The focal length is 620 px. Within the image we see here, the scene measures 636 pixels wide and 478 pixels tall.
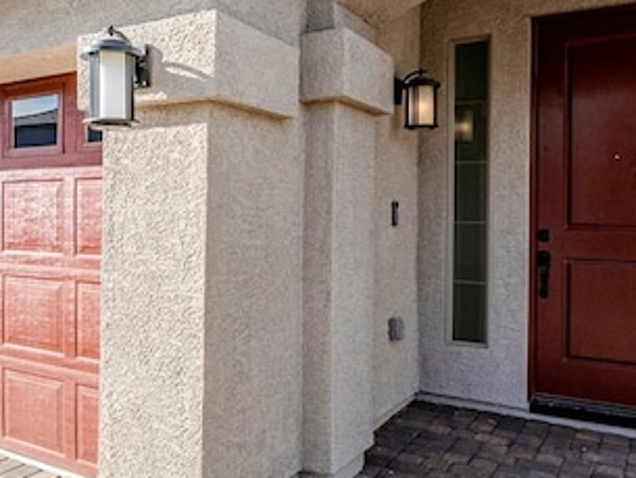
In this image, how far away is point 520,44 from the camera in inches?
225

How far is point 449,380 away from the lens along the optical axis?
6020mm

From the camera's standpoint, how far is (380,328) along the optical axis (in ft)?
17.1

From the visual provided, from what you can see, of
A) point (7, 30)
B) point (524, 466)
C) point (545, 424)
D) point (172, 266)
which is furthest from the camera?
point (545, 424)

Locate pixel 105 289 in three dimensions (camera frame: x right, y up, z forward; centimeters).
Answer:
(-119, -28, 333)

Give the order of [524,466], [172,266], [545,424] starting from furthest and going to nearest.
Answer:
[545,424], [524,466], [172,266]

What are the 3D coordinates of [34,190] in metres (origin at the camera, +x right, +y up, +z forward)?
(-2.11, 0.36, 4.30)

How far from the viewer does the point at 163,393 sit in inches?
127

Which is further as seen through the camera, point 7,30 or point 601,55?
point 601,55

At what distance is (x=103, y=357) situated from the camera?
11.0 ft

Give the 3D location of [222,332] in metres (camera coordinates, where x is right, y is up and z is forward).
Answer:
(-0.51, -0.49, 3.23)

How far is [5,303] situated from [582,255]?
15.4ft

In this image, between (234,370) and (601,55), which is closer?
(234,370)

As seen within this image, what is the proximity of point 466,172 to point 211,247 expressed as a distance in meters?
3.44

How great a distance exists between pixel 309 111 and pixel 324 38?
0.44 meters

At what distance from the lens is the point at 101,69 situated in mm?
2933

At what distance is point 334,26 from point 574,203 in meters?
2.85

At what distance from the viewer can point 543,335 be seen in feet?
19.1

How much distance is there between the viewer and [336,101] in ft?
12.8

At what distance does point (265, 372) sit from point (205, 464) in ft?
2.16

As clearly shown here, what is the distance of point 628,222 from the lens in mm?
5584

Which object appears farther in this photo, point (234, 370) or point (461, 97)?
point (461, 97)

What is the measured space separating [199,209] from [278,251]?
753 mm
